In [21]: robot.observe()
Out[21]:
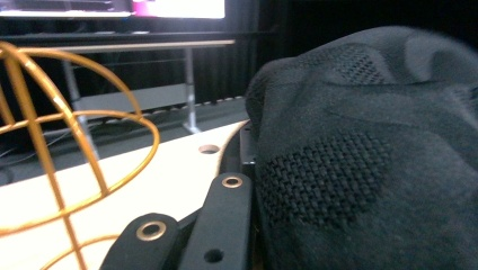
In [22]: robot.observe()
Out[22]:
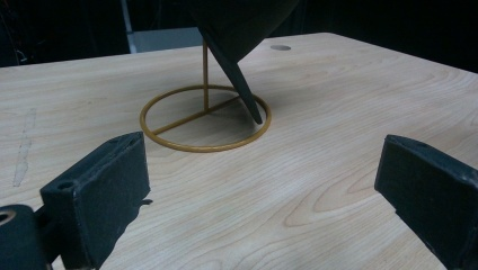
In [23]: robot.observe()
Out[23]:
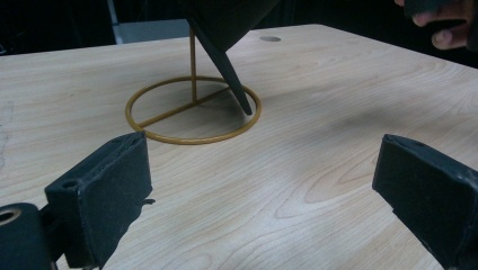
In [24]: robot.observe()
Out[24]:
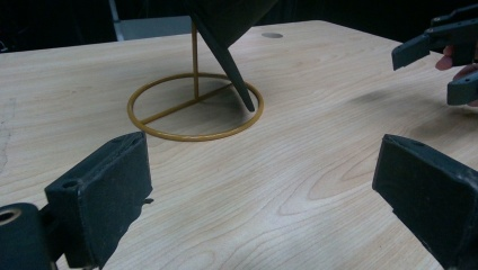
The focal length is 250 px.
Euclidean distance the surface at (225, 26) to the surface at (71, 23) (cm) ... 156
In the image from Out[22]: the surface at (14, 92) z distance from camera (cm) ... 35
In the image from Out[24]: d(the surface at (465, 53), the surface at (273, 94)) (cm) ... 21
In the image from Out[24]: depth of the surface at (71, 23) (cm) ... 136
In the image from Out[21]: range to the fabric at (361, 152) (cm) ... 6
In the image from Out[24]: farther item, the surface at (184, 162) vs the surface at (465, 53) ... surface at (465, 53)
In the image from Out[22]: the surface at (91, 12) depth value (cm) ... 138
